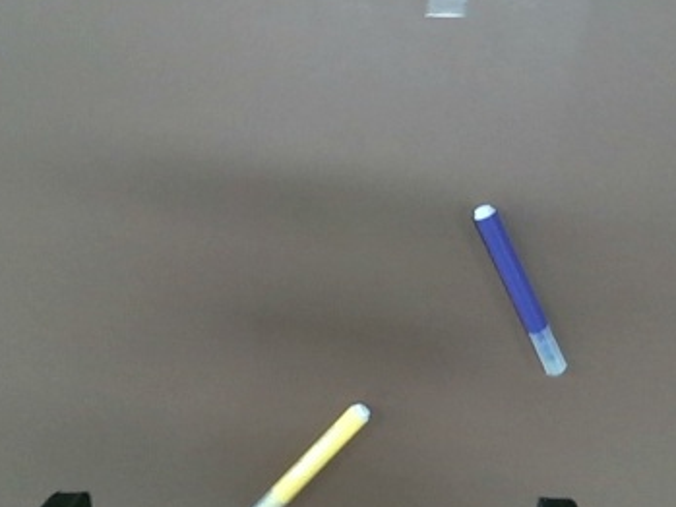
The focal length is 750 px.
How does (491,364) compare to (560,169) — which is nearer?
(560,169)

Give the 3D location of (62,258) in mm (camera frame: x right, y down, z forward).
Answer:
(-197, 3, 545)

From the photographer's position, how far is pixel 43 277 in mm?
550

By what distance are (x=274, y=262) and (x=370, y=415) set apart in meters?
0.134

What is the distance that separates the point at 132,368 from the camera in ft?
1.846

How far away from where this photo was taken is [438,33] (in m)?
0.484

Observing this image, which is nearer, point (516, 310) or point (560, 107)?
point (560, 107)

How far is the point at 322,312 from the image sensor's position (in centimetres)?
54.0

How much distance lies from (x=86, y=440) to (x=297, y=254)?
0.728 feet

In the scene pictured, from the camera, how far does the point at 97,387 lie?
1.867ft

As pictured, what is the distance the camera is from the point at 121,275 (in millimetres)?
544

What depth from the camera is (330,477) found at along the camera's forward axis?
1.879ft

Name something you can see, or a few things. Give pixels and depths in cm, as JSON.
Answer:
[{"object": "yellow pen", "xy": [310, 467], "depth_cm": 56.4}, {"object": "purple pen", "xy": [516, 289], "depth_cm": 51.2}]

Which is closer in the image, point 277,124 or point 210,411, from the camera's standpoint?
point 277,124

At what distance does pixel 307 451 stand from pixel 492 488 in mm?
142

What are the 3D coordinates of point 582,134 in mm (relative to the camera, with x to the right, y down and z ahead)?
(163, -80, 493)

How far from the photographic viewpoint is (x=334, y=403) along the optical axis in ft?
1.827

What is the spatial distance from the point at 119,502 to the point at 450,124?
1.258 ft
